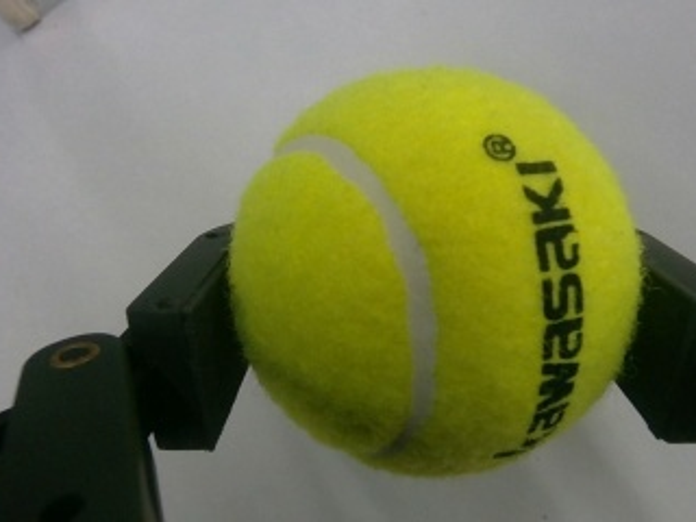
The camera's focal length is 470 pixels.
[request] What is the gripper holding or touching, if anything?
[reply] A yellow tennis ball
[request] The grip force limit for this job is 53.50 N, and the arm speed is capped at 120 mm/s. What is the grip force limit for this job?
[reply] 53.50 N
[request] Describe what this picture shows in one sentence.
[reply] A bright yellow tennis ball with a white seam and black lettering sits between two black gripper fingers against a plain pale background.
[request] how far the spot at pixel (362, 420) from the yellow tennis ball at (436, 270)
Report lengths in inches.
[reply] 1.0 inches
